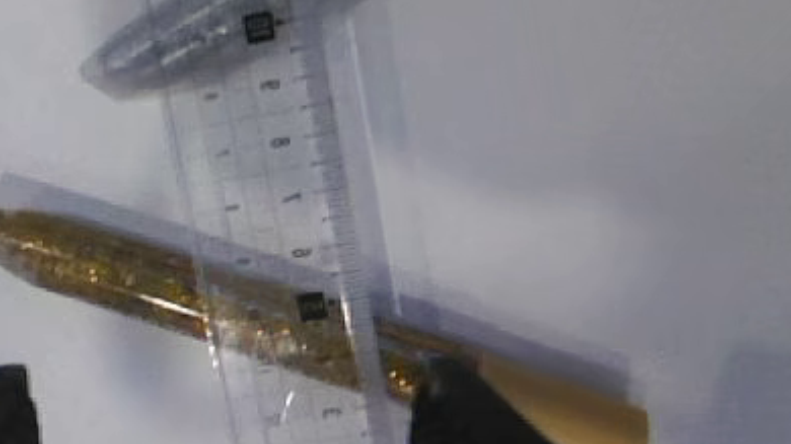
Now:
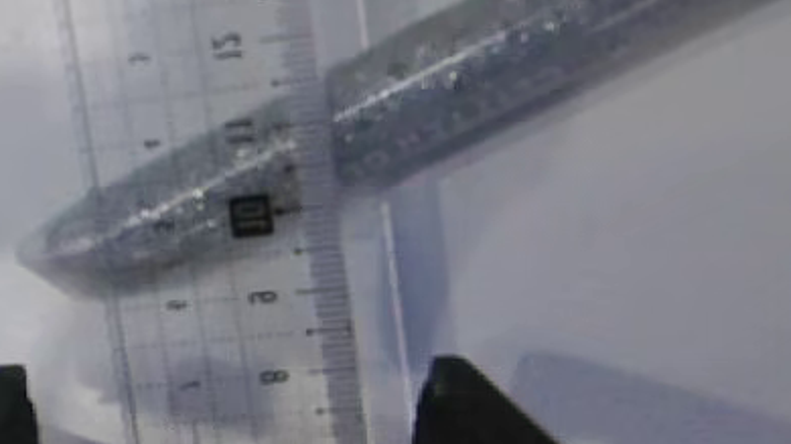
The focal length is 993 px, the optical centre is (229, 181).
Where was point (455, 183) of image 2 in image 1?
[394, 6]
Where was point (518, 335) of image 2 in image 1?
[439, 110]
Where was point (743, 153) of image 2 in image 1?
out of view
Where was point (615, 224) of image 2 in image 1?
[500, 28]
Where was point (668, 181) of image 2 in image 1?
out of view
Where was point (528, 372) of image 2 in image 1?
[446, 135]
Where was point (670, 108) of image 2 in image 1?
out of view
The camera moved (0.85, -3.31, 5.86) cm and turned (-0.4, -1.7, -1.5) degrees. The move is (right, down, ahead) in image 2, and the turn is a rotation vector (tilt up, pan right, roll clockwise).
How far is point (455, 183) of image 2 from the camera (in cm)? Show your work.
In image 1: (394, 6)
Lens distortion: small
Without the rotation = (394, 6) rotated by (0.4, 1.7, 1.5) degrees = (429, 3)
Shift in y = 3 - 183 = -180 px
Pixels from centre = 3 - 181 = -178 px
Depth = (focal length * move down - pixels from centre * move ahead) / shift = (993 * (-3.31) - (-178) * 5.86) / (-180) = (-3286.83 - (-1043.08)) / (-180) = -2243.75 / (-180) = 12.5 cm
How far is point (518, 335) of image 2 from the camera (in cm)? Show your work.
In image 1: (439, 110)
Lens distortion: small
Without the rotation = (439, 110) rotated by (0.4, 1.7, 1.5) degrees = (472, 108)
Shift in y = 108 - 335 = -227 px
Pixels from centre = 108 - 181 = -73 px
Depth = (focal length * move down - pixels from centre * move ahead) / shift = (993 * (-3.31) - (-73) * 5.86) / (-227) = (-3286.83 - (-427.78)) / (-227) = -2859.05 / (-227) = 12.6 cm
